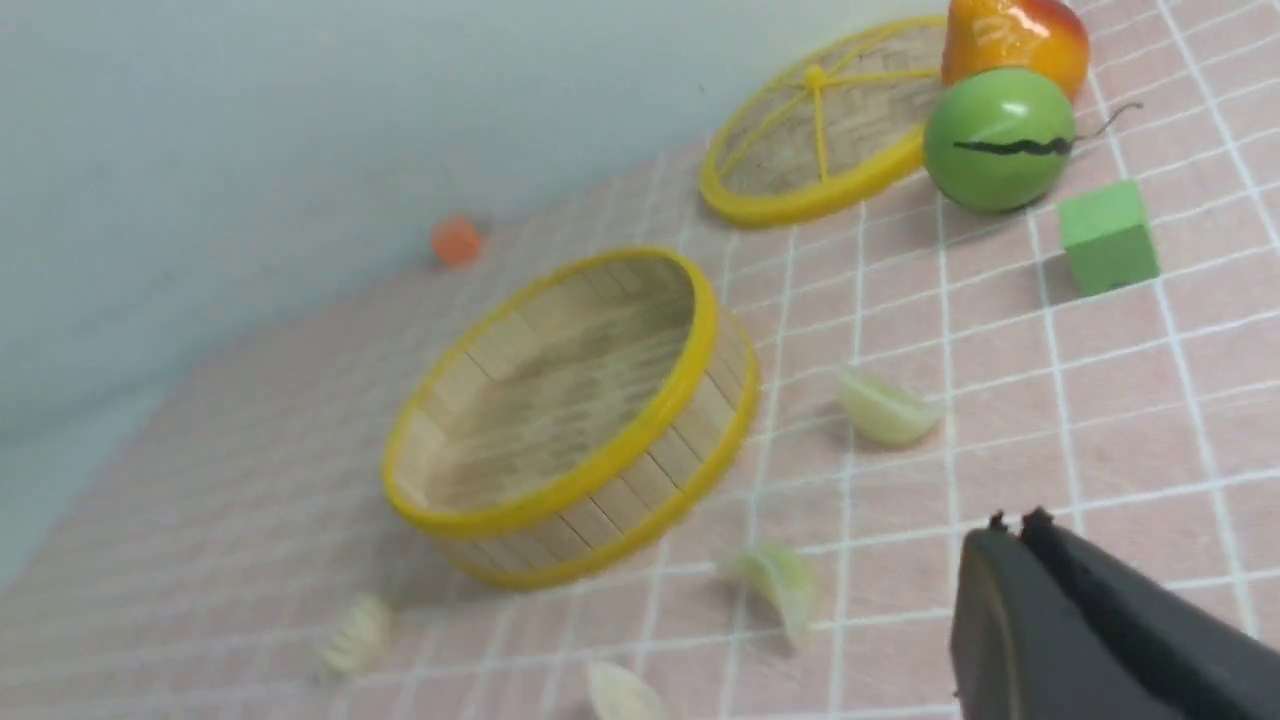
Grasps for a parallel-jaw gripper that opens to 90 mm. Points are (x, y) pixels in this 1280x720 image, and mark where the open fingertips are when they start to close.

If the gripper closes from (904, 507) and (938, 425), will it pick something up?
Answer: No

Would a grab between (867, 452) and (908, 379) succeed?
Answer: Yes

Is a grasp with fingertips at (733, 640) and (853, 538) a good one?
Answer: Yes

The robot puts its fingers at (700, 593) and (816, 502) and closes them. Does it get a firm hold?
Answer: No

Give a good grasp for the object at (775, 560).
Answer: [[742, 614], [822, 545]]

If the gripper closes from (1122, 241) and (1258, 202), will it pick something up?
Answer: No

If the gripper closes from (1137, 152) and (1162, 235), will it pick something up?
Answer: No

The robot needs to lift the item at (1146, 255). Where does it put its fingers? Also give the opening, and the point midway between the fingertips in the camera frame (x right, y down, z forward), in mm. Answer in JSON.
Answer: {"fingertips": [[1050, 272], [1180, 237]], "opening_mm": 57, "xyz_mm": [216, -58, 434]}

